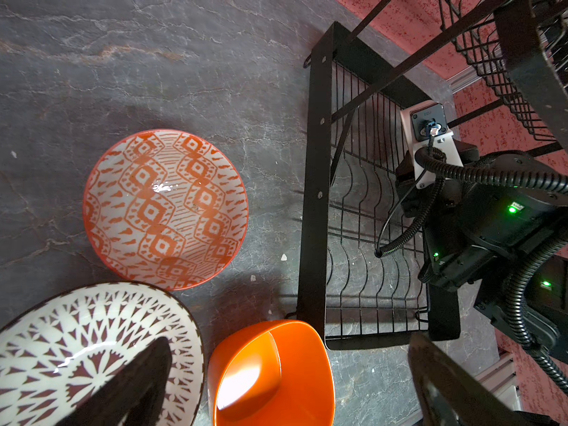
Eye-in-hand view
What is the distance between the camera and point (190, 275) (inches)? 8 in
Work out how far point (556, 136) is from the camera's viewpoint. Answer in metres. 0.19 m
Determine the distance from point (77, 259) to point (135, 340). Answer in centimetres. 9 cm
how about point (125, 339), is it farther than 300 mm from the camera no
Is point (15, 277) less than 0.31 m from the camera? yes
